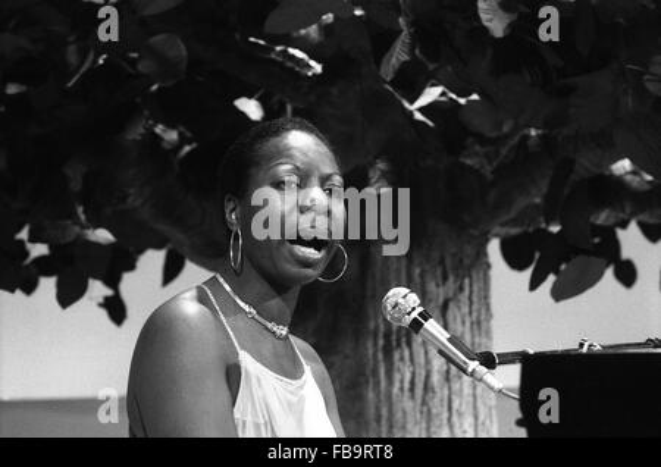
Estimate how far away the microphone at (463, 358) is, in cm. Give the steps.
Edges: (381, 302), (518, 397)
True size parallel to the image plane: about 25.1 cm
Size in pixels = sqrt((518 - 381)^2 + (397 - 302)^2) = 167 px
Focal length: about 1250 px
Distance from the camera = focal length * true size / size in pixels = 1250 * 25.1 / 167 = 187.9 cm
